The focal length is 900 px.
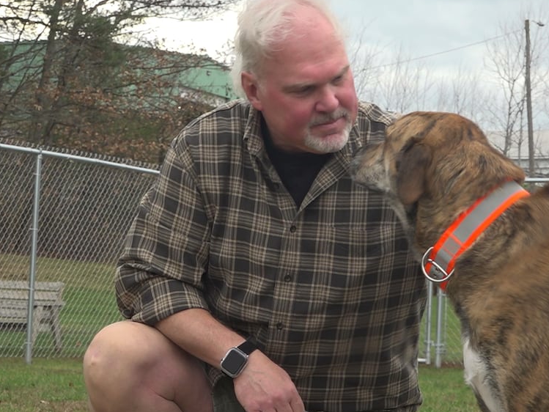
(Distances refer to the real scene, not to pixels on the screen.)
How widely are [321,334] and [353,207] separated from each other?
53 cm

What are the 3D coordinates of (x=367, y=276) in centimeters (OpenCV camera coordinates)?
(37, 28, 362)

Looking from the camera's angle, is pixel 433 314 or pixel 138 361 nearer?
pixel 138 361

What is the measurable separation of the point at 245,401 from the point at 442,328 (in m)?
7.99

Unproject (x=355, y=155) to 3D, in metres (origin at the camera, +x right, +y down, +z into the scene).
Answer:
(0.33, -0.20, 3.66)

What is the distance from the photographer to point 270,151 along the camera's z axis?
149 inches

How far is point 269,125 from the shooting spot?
371cm

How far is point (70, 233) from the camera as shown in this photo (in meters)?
11.2

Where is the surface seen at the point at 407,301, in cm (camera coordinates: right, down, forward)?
(56, 40, 375)

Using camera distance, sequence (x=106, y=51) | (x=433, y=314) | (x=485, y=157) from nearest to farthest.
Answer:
(x=485, y=157) < (x=433, y=314) < (x=106, y=51)

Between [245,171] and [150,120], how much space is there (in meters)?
18.2

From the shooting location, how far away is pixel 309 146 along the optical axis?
3592 mm

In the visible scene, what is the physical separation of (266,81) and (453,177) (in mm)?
867

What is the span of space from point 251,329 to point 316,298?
305 millimetres

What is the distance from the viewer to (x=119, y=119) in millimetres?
21179

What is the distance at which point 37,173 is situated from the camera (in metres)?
9.54

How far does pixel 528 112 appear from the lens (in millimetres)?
26309

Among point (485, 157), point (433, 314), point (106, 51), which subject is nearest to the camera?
point (485, 157)

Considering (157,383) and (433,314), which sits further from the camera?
(433,314)

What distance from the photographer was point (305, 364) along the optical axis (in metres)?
3.67

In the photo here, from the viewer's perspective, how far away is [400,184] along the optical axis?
11.1 feet

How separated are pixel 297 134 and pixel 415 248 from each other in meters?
0.65
